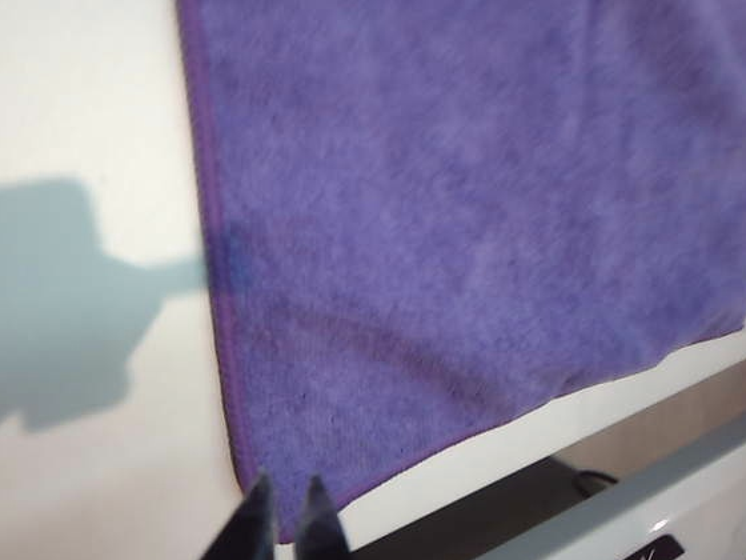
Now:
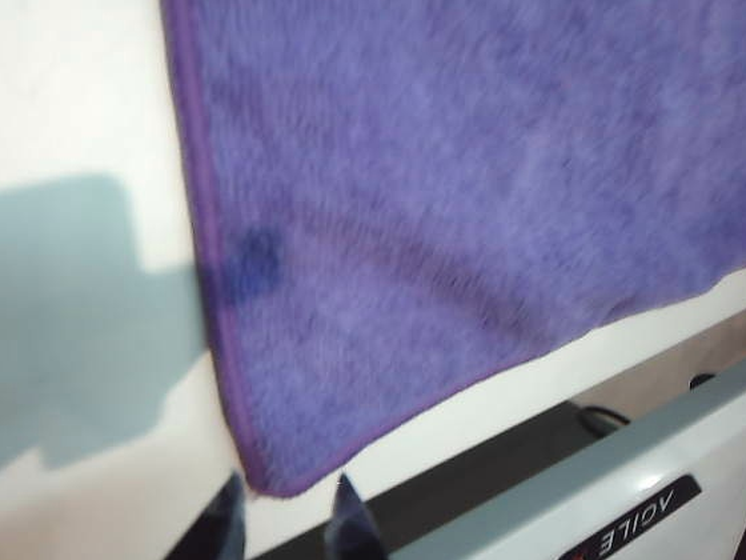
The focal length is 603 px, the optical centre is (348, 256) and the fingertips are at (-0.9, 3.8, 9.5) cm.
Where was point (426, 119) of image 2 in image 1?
[392, 238]
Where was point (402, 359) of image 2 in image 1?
[382, 426]
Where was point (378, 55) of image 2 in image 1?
[353, 194]
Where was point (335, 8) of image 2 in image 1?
[318, 168]
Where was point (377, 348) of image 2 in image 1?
[360, 417]
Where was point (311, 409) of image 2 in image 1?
[306, 468]
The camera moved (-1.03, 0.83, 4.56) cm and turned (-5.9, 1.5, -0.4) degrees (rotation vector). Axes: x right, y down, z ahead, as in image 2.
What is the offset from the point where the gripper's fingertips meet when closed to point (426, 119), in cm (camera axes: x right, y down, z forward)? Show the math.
In image 1: (392, 238)
Lens distortion: small
Corrected for the turn = (392, 238) rotated by (5.9, -1.5, 0.4) degrees = (377, 176)
Parallax in y = 176 - 119 = 57 px
Pixels from centre = 176 - 256 = -80 px
Depth = (focal length * move down - pixels from centre * move ahead) / parallax = (603 * 0.83 - (-80) * 4.56) / 57 = (500.49 - (-364.8)) / 57 = 865.29 / 57 = 15.2 cm
Right of the camera = (x - centre x) * depth / focal length = (426 - 348) * 15.2 / 603 = 2.0 cm
Down from the camera = (y - centre y) * depth / focal length = (119 - 256) * 15.2 / 603 = -3.5 cm
From the fingertips = (right, down, depth) - fingertips = (2.0, -3.5, 15.2) - (-0.9, 3.8, 9.5) = (2.9, -7.3, 5.7) cm
Would closing now pinch that exact spot? no
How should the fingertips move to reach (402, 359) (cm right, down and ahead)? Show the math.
In image 1: (382, 426)
Lens distortion: small
Corrected for the turn = (382, 426) rotated by (5.9, -1.5, 0.4) degrees = (365, 361)
Parallax in x = 365 - 402 = -37 px
Pixels from centre = 365 - 348 = 17 px
Depth = (focal length * move right - pixels from centre * move ahead) / parallax = (603 * (-1.03) - 17 * 4.56) / (-37) = (-621.09 - 77.52) / (-37) = -698.61 / (-37) = 18.9 cm
Right of the camera = (x - centre x) * depth / focal length = (402 - 348) * 18.9 / 603 = 1.7 cm
Down from the camera = (y - centre y) * depth / focal length = (359 - 256) * 18.9 / 603 = 3.2 cm
From the fingertips = (right, down, depth) - fingertips = (1.7, 3.2, 18.9) - (-0.9, 3.8, 9.5) = (2.6, -0.6, 9.4) cm
Would closing now pinch that exact spot? no
